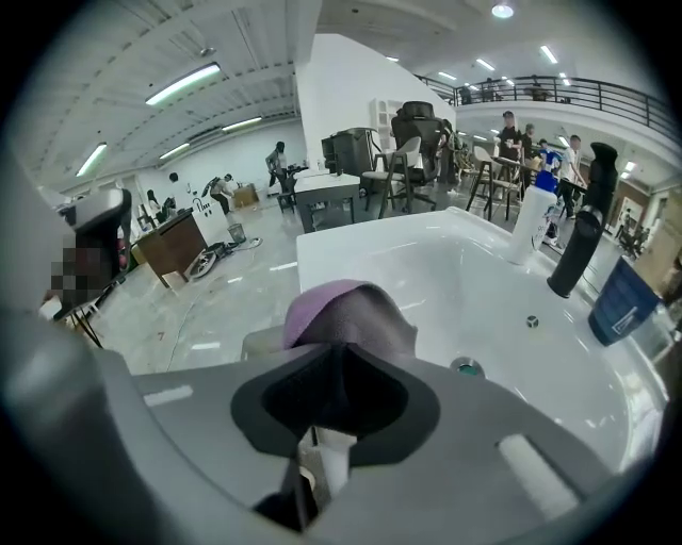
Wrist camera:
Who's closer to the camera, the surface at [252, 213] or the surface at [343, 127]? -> surface at [343, 127]
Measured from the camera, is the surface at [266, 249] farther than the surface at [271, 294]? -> Yep
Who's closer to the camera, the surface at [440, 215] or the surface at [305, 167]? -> surface at [440, 215]
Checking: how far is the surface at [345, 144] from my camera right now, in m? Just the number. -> 2.09
